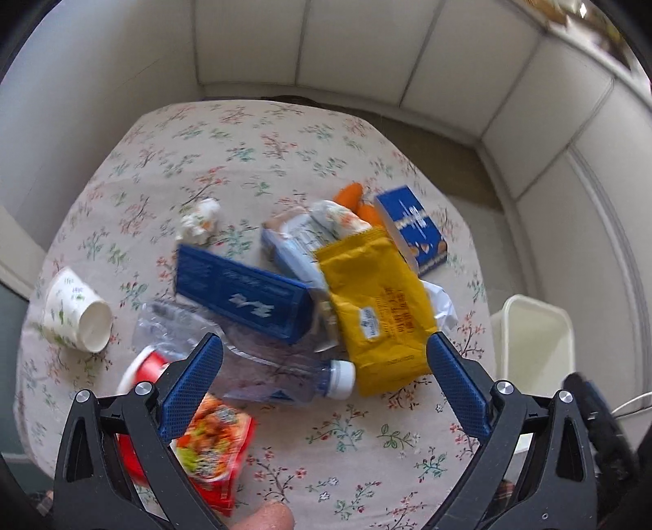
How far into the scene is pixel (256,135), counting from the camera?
314 mm

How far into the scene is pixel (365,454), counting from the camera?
180 mm

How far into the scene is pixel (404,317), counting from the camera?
181 mm

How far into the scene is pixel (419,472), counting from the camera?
174 mm

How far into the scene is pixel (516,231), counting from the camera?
693 mm

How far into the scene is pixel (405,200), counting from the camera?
282 mm

